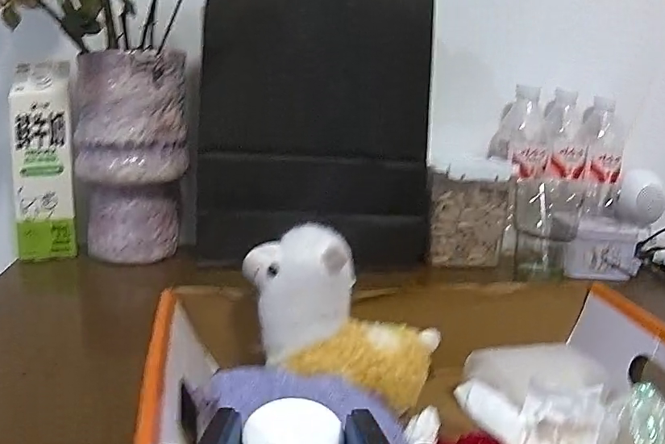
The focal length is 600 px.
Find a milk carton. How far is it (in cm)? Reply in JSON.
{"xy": [42, 163], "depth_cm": 64.9}
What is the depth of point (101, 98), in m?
0.610
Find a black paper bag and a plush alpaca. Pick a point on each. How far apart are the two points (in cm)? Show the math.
Black paper bag: at (315, 123), depth ≈ 64.3 cm
Plush alpaca: at (324, 317), depth ≈ 35.9 cm
Gap in the image plane ≈ 19.1 cm
Depth gap = 64.3 - 35.9 = 28.4 cm
Distance = √(gap in the image plane² + depth gap²) = √(19.1² + 28.4²) = 34.2 cm
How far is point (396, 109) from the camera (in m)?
0.639
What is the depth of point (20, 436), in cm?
34.7
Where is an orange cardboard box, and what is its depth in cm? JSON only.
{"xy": [159, 373], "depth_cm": 28.8}
